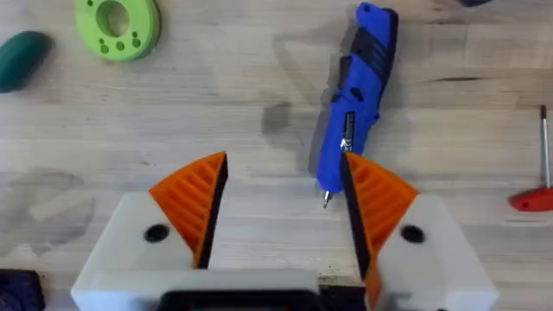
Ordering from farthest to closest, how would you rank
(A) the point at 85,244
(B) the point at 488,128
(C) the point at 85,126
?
1. (A) the point at 85,244
2. (C) the point at 85,126
3. (B) the point at 488,128

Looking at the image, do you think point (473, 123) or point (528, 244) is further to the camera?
point (528, 244)

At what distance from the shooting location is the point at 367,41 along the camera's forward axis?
318mm

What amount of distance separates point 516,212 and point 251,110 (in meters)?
0.349

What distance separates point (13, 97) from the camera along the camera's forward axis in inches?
15.52

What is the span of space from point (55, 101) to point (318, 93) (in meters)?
0.324

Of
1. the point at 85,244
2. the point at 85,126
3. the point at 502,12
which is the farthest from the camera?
the point at 85,244

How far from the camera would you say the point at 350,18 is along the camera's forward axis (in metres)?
0.346

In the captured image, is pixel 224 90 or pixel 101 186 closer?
pixel 224 90

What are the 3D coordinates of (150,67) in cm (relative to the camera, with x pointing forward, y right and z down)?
(37.4, -15.3, -9.8)

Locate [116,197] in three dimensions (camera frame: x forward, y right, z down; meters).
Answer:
(0.421, -0.218, 0.063)

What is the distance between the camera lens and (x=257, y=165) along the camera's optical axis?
396mm

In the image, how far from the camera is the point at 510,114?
36.0 centimetres

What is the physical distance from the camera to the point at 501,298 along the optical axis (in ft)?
1.380

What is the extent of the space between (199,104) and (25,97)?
0.723 feet

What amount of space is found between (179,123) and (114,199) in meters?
0.141

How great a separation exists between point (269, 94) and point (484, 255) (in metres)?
0.343

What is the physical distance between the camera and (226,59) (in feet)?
1.200

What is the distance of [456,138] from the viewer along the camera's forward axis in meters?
0.371

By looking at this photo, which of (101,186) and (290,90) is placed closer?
(290,90)

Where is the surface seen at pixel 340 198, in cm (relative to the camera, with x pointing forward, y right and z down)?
(40.0, 7.7, 6.0)

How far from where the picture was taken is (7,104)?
0.397 m

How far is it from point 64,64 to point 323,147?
0.325 m
